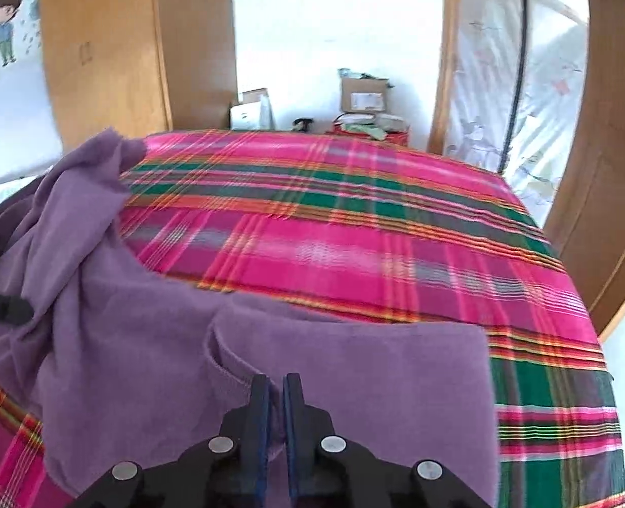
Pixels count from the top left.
Looking at this photo, what's the depth of the spot at pixel x=277, y=326? [centimetres] Roughly is fine. Don't use digits. -> Seventeen centimetres
Looking at this photo, what's the depth of the spot at pixel x=114, y=403? [centimetres] Roughly is fine. Don't use digits. -> Thirteen centimetres
Looking at this photo, what's the depth of the spot at pixel x=398, y=329? [centimetres] Roughly is fine. Don't use digits. -> Seventeen centimetres
Looking at this photo, what's the depth of the spot at pixel x=335, y=306? [centimetres] Roughly is fine. Don't use digits. -> Twenty-two centimetres
Looking at this photo, what's the depth of the spot at pixel x=287, y=129? [centimetres] Roughly is fine. Don't use digits. -> One hundred forty-nine centimetres
Looking at this photo, what's the depth of the spot at pixel x=506, y=334? [centimetres] Roughly is fine. Don't use digits. -> Twenty centimetres
Determine the distance from the spot at pixel x=140, y=101 to the spot at pixel x=287, y=129. [centimetres] Roughly is fine. Don't use digits. -> Seventy-four centimetres
